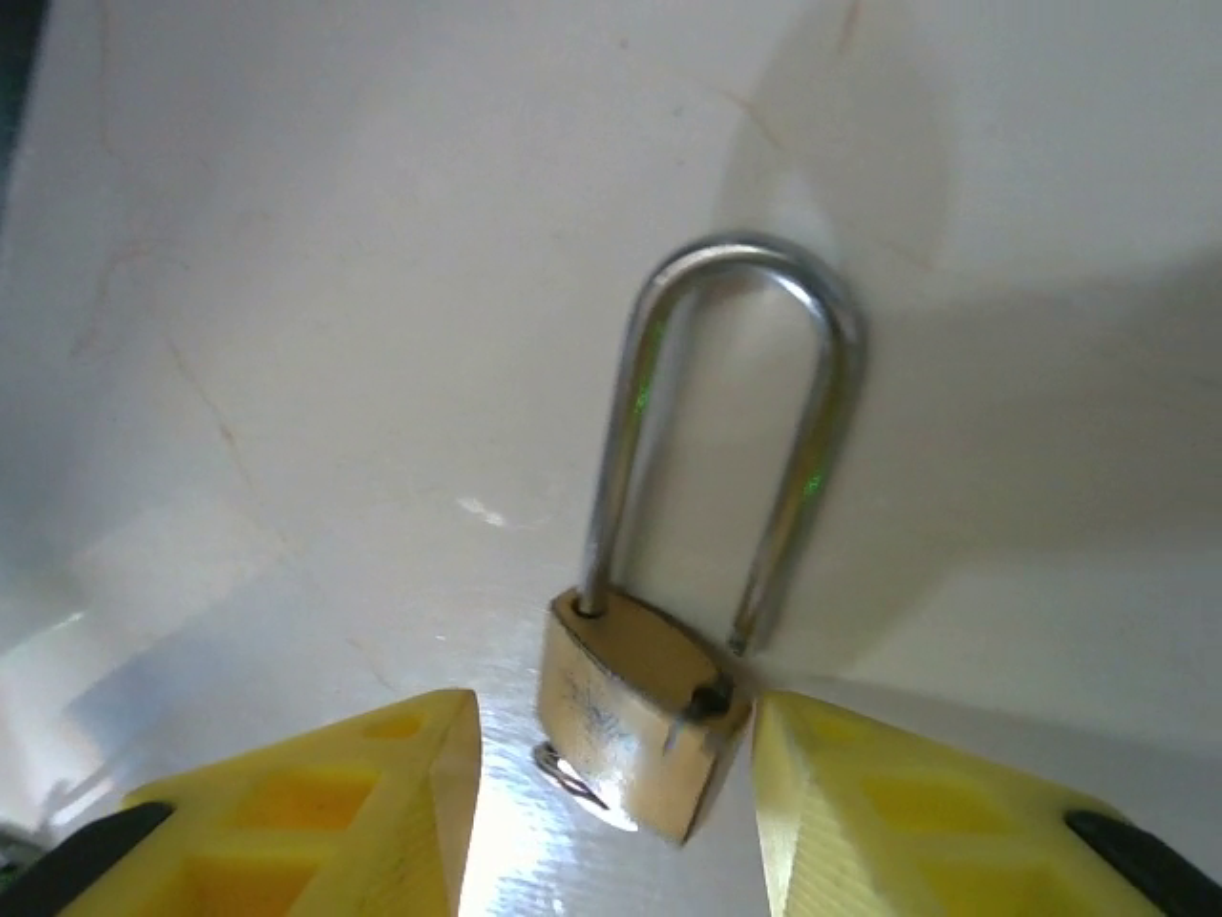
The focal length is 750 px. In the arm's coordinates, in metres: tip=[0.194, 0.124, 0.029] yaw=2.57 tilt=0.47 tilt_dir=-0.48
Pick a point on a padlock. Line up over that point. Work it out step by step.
Padlock: at (640, 703)
Going straight down, the gripper lands at: (617, 727)
Error right in the picture ≈ 0.003 m
Error up in the picture ≈ 0.006 m
Picture right, in the arm's axes = (cos(yaw), sin(yaw)) = (cos(2.57), sin(2.57)) = (-0.841, 0.541)
Picture up, in the arm's axes = (-sin(yaw), cos(yaw)) = (-0.541, -0.841)
Move = error right * picture right + error up * picture up = 0.003 * (-0.841, 0.541) + 0.006 * (-0.541, -0.841) = (-0.006, -0.003) m
Goal = tip + move = (0.194, 0.124) + (-0.006, -0.003) = (0.188, 0.121) m
Length of the move = sqrt((-0.006)^2 + (-0.003)^2) = 0.007 m
Already lined up (within 0.02 m)? 0.007 < 0.02, so yes
